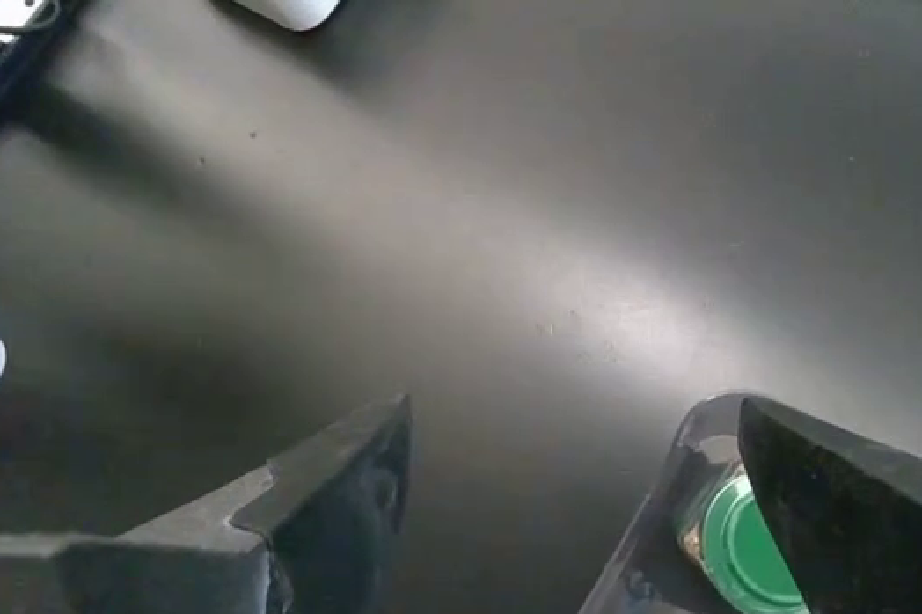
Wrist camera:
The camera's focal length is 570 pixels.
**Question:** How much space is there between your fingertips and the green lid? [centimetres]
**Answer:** Roughly 9.5 centimetres.

